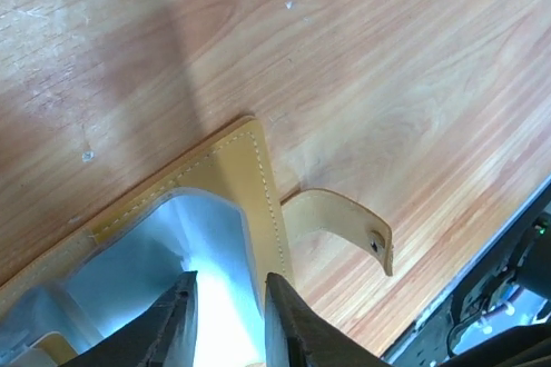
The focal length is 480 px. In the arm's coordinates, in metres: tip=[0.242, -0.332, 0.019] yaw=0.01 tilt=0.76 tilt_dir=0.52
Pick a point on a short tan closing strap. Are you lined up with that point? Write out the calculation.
Short tan closing strap: at (341, 218)
Where the gripper would land if it went straight down: (216, 271)
Gap right in the image: about 0.051 m
Gap up in the image: about 0.004 m
Image right, in the arm's axes = (cos(yaw), sin(yaw)) = (cos(0.01), sin(0.01)) = (1.000, 0.010)
Image up, in the arm's axes = (-sin(yaw), cos(yaw)) = (-0.010, 1.000)
Move = gap right * image right + gap up * image up = 0.051 * (1.000, 0.010) + 0.004 * (-0.010, 1.000) = (0.051, 0.005) m
New position = tip + move = (0.242, -0.332) + (0.051, 0.005) = (0.293, -0.327) m
Distance to move = sqrt(0.051^2 + 0.005^2) = 0.051 m
Lined up (within 0.02 m)? 0.051 >= 0.02, so no
